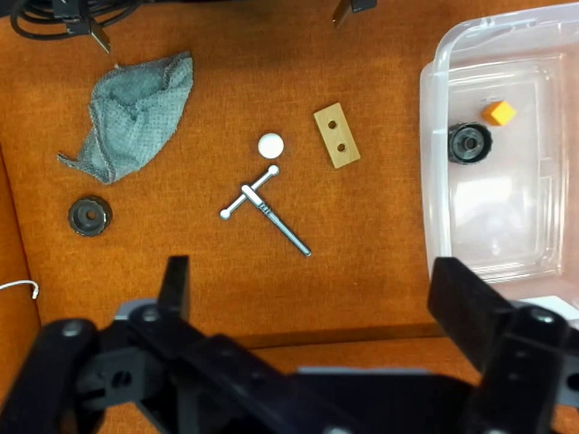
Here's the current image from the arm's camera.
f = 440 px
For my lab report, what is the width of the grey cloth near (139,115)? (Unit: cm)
12.6cm
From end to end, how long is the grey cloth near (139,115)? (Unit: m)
0.201m
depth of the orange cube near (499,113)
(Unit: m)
0.619m
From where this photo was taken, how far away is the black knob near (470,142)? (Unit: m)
0.632m
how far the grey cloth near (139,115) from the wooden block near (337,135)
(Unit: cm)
28.9cm
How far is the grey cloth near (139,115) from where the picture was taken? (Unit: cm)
63.2cm
